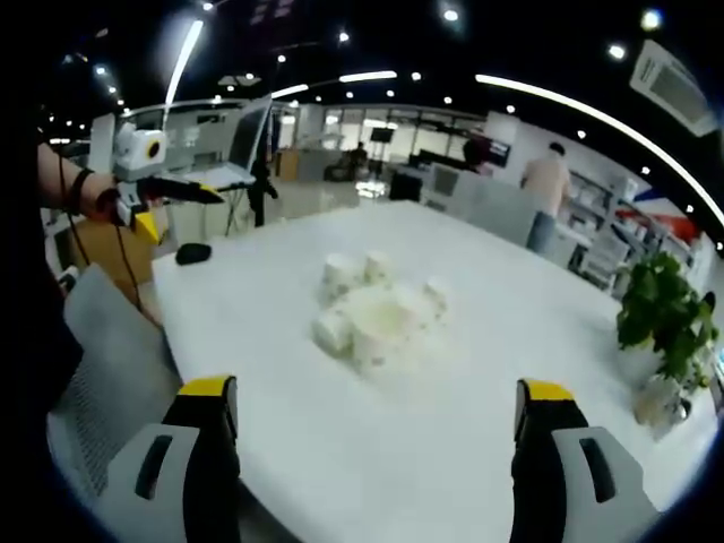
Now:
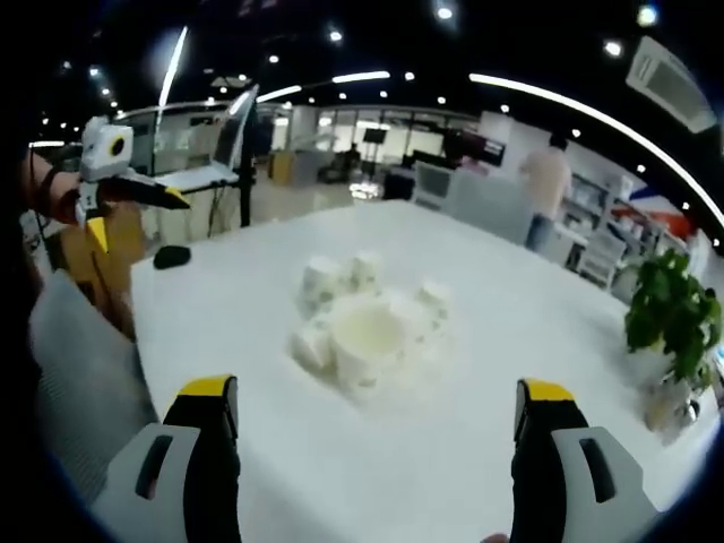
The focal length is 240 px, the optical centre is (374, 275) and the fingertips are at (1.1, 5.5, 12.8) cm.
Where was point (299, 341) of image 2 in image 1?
[319, 326]
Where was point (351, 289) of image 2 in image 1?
[364, 283]
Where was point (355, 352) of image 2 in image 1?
[371, 333]
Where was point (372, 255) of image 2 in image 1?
[383, 254]
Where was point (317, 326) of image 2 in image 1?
[336, 313]
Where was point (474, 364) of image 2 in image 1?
[472, 353]
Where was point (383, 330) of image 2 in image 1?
[392, 317]
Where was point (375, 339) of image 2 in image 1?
[386, 324]
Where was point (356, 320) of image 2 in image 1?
[370, 308]
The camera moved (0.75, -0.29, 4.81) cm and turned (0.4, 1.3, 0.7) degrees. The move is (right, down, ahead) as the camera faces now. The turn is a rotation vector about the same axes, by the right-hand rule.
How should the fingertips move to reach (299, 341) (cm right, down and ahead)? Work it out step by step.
In image 1: (319, 326)
Lens distortion: too large to triangulate
Estimated depth ≈ 25.4 cm
Right of the camera ≈ -8.5 cm
Down from the camera ≈ 7.4 cm
Offset = (right, down, depth) - fingertips = (-8.5, 7.4, 25.4) - (1.1, 5.5, 12.8) = (-9.6, 1.9, 12.6) cm
Between the fingers? no
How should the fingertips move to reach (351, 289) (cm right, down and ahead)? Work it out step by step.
In image 1: (364, 283)
Lens distortion: small
Without the rotation = (364, 283) rotated by (-0.4, -1.3, -0.7) degrees = (359, 285)
Shift in x = 359 - 351 = 8 px, too small to triangulate
Estimated depth ≈ 35.8 cm
Right of the camera = (x - centre x) × depth / focal length = (351 - 374) × 35.8 / 240 = -3.4 cm
Down from the camera = (y - centre y) × depth / focal length = (289 - 275) × 35.8 / 240 = 2.1 cm
Offset = (right, down, depth) - fingertips = (-3.4, 2.1, 35.8) - (1.1, 5.5, 12.8) = (-4.5, -3.4, 23.0) cm
Between the fingers? no
